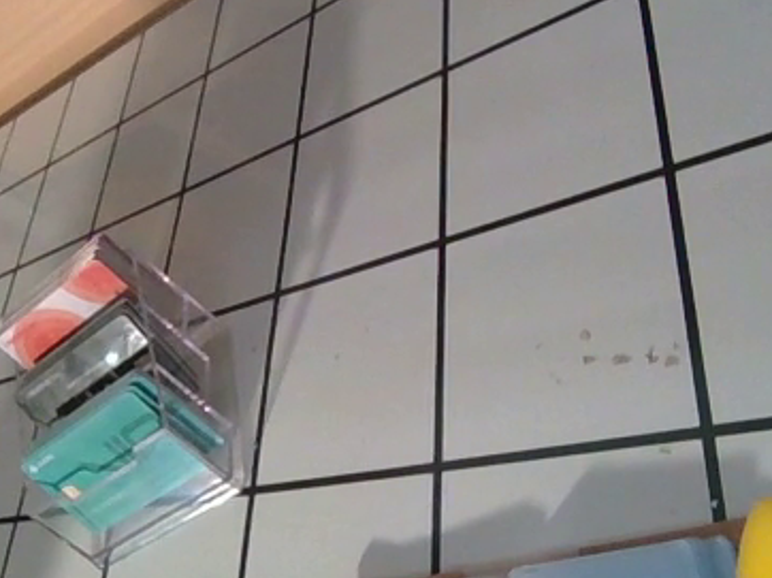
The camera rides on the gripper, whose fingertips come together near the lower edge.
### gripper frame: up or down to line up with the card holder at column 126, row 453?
down

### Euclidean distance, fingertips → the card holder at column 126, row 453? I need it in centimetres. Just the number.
32.0

